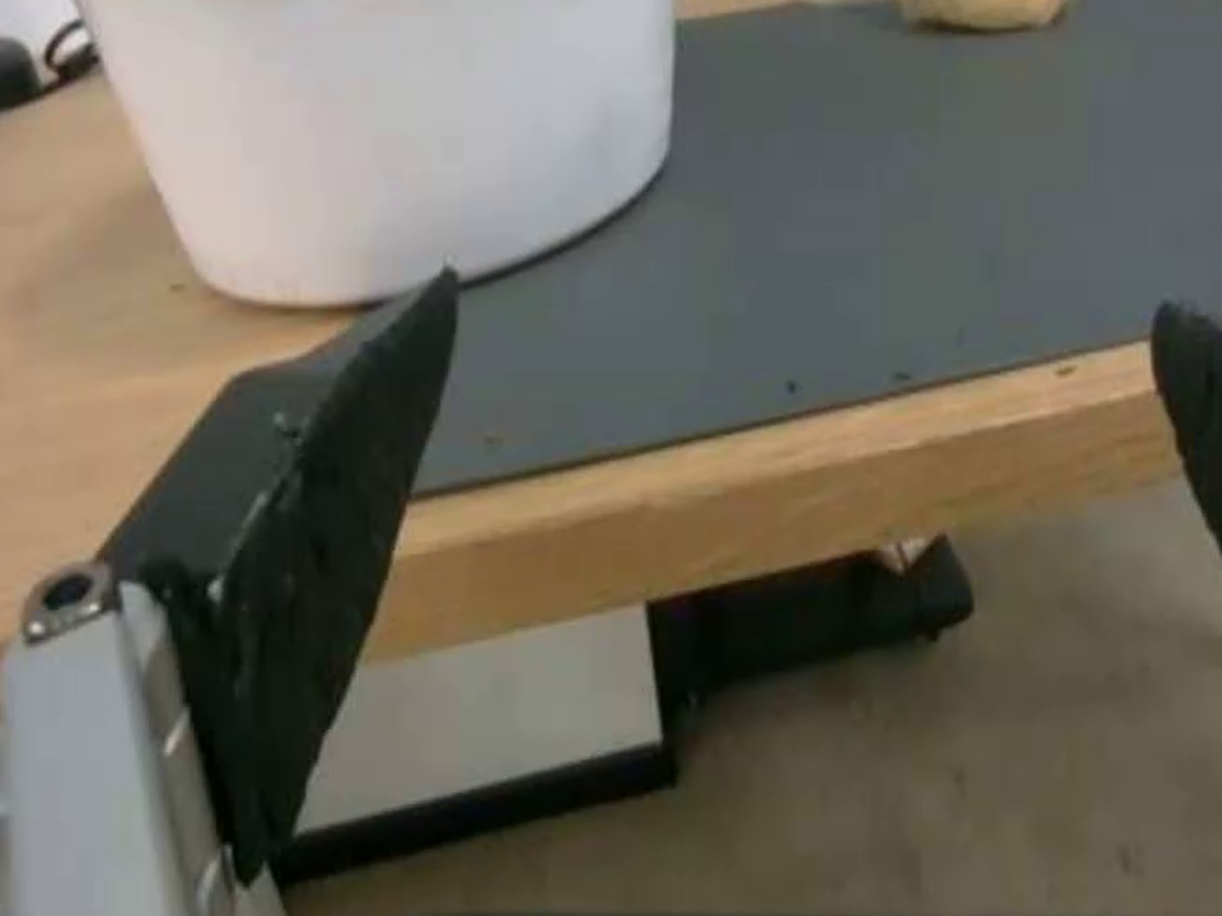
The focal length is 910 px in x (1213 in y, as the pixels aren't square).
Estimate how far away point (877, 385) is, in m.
0.240
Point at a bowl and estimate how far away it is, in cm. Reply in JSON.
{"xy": [377, 77], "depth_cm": 26.5}
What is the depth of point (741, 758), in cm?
117.9
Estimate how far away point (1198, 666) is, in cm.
121.2
